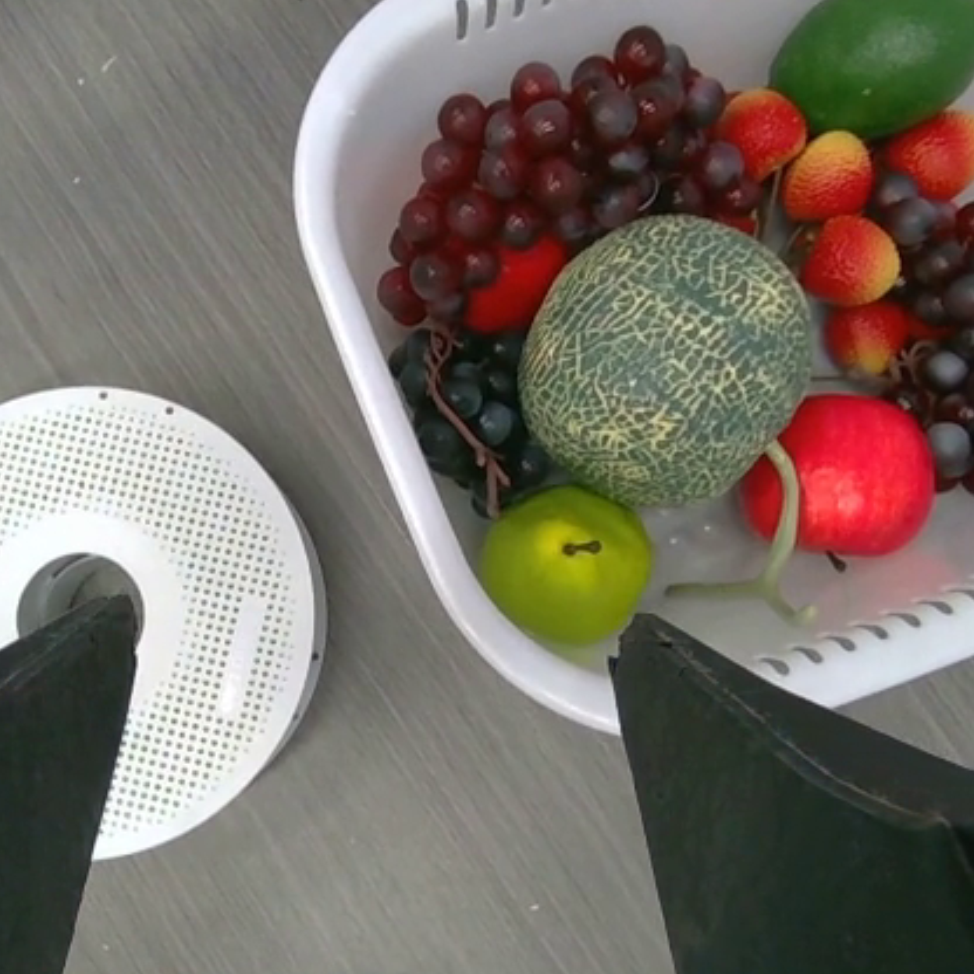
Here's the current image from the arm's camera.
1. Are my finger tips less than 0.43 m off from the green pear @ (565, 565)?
Yes.
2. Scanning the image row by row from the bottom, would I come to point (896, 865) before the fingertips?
Yes.
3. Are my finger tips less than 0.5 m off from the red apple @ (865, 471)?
Yes.
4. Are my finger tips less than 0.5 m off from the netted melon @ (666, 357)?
Yes.
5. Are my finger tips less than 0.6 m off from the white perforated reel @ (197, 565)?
Yes.
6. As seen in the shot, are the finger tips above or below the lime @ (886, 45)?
Below.
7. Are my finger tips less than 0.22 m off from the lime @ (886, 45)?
No.
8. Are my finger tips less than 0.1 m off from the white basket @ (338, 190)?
No.
